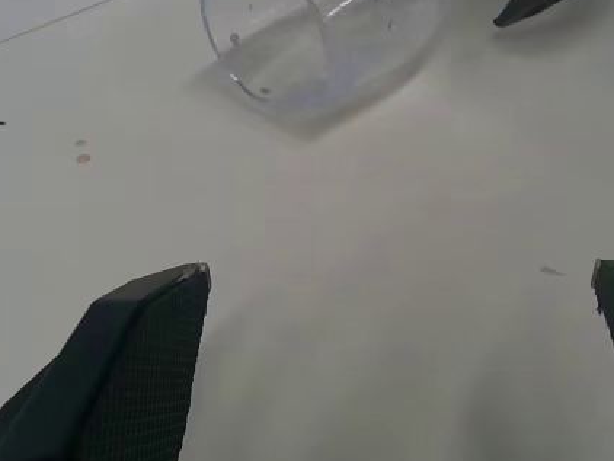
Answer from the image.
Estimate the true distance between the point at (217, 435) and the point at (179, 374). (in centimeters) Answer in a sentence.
The distance separating the point at (217, 435) and the point at (179, 374) is roughly 5 centimeters.
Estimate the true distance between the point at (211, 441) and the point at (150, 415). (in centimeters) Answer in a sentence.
The distance separating the point at (211, 441) and the point at (150, 415) is roughly 5 centimeters.
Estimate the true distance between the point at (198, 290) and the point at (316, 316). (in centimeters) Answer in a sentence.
The distance separating the point at (198, 290) and the point at (316, 316) is roughly 6 centimeters.
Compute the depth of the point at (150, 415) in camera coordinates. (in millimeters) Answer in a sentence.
The range from the camera to the point at (150, 415) is 76 millimeters.
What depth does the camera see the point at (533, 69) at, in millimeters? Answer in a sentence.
The estimated depth of the point at (533, 69) from the camera is 240 millimeters.
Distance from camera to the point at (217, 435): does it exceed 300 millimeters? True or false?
False
